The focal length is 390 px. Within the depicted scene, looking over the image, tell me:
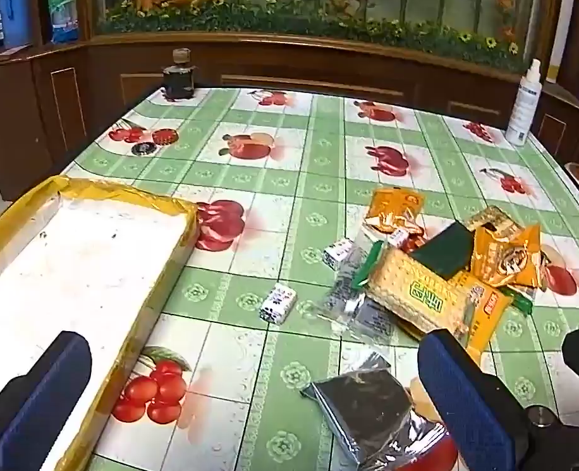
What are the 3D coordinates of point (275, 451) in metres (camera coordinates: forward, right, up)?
(0.231, -0.006, -0.144)

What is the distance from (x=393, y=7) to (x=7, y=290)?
1432mm

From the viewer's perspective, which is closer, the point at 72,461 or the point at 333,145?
the point at 72,461

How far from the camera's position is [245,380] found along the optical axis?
0.895 feet

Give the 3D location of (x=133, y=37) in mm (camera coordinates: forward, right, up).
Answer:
(1228, -570, 738)

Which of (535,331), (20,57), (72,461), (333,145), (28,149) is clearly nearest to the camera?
(72,461)

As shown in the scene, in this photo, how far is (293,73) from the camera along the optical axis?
1.30 metres

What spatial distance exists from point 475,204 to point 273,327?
336mm

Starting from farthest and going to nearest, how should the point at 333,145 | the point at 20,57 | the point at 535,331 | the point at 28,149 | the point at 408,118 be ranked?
the point at 28,149 > the point at 20,57 > the point at 408,118 > the point at 333,145 > the point at 535,331

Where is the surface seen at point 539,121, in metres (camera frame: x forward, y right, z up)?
(1.289, 1.021, 0.439)

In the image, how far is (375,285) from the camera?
28.3cm

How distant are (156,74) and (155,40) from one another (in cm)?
13.8

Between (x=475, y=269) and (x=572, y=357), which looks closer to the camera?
(x=572, y=357)

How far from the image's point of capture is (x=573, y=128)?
1.19 meters

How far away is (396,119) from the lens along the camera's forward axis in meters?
0.68

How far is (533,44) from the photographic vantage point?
3.906ft

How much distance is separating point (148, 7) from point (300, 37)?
59.2 cm

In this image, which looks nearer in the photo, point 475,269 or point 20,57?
point 475,269

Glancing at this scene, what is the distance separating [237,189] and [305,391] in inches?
10.83

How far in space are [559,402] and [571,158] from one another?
4.639ft

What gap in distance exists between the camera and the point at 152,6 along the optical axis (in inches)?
47.89

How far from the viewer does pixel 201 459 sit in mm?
221

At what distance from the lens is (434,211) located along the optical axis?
1.514 feet
